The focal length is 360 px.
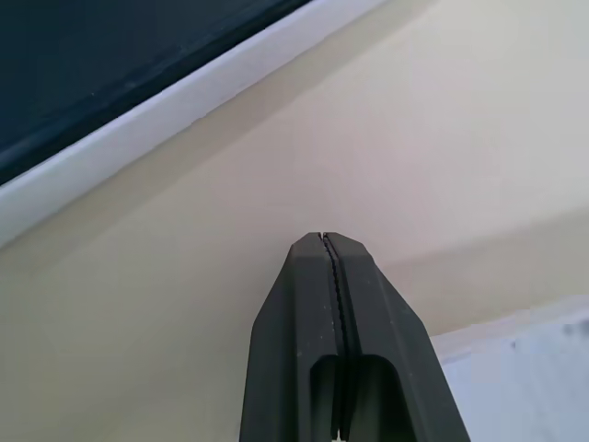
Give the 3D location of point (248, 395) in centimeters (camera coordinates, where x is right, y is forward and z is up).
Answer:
(-0.6, 5.6, -2.7)

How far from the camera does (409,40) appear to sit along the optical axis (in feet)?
0.412

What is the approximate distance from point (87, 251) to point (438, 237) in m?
0.100

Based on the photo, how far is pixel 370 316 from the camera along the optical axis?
64 millimetres

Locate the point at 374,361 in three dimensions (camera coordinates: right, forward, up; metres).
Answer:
(0.014, 0.058, -0.023)

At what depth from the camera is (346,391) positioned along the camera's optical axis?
0.206 feet

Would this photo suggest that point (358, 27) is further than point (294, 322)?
Yes

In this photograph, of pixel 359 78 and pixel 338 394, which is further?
pixel 359 78

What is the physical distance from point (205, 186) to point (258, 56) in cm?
4.0

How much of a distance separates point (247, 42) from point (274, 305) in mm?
70

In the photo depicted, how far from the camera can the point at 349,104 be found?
0.119m

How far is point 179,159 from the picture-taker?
4.12 inches

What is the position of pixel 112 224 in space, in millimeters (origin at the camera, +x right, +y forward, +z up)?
(-48, 98, -1)

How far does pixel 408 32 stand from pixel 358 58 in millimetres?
22

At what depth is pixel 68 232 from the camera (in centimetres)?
9.5

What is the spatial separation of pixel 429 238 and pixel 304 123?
52mm

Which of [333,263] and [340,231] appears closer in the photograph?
[333,263]

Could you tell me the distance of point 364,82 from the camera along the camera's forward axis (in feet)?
0.398

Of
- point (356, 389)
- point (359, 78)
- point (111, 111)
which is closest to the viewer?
point (356, 389)

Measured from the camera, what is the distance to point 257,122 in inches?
4.37

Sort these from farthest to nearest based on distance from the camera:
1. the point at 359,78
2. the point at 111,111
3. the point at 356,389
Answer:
the point at 359,78 > the point at 111,111 > the point at 356,389

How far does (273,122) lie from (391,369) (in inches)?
3.16

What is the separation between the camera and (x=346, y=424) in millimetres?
65
